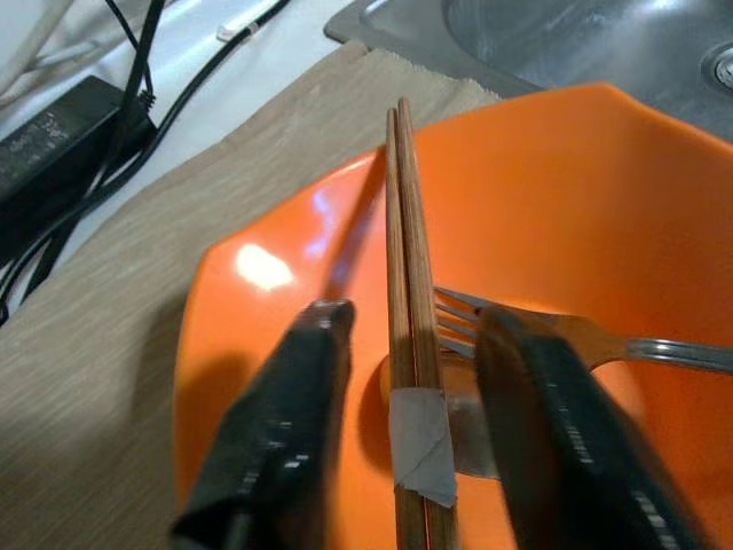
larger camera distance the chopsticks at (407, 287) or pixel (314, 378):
The chopsticks at (407, 287).
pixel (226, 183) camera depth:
27.7 cm.
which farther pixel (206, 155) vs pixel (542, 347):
Pixel (206, 155).
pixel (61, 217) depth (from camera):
27.6 cm.
